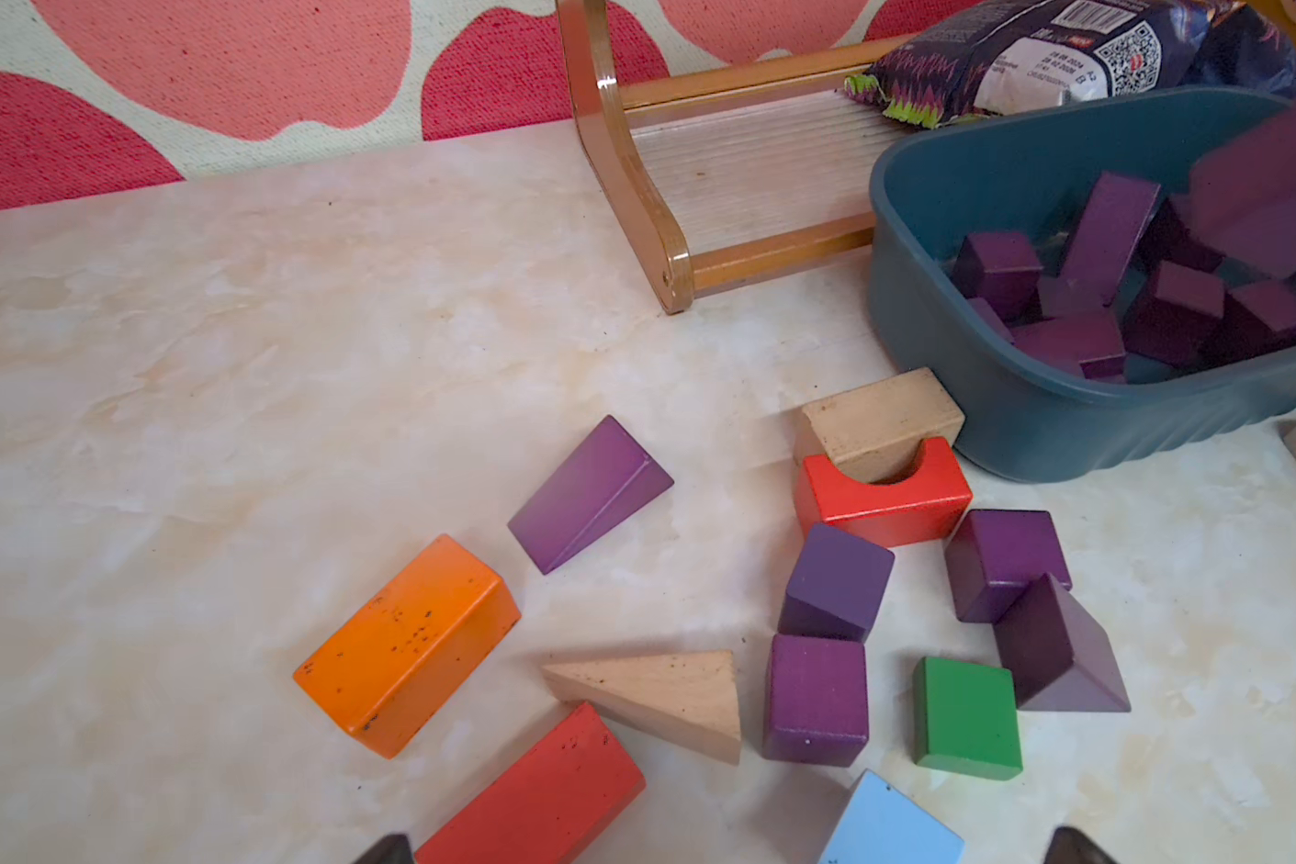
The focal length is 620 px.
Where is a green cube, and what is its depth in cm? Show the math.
Pixel: (967, 720)
Edge pixels: (915, 718), (1017, 718)
Size in the image = 1017 − 915 = 102 px
Actual size ≈ 3.2 cm
Depth = focal length × actual size / size in the image = 620 × 3.2 / 102 = 19.5 cm
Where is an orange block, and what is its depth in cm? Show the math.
Pixel: (410, 645)
Edge pixels: (369, 601), (458, 690)
Size in the image = √((458 − 369)² + (690 − 601)²) = 126 px
Actual size ≈ 3.9 cm
Depth = focal length × actual size / size in the image = 620 × 3.9 / 126 = 19.2 cm
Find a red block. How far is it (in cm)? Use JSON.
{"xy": [530, 820], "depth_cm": 17.8}
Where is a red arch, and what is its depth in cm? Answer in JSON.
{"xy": [883, 501], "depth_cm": 22.4}
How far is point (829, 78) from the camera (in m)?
0.425
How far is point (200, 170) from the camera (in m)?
0.403
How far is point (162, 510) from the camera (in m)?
0.249
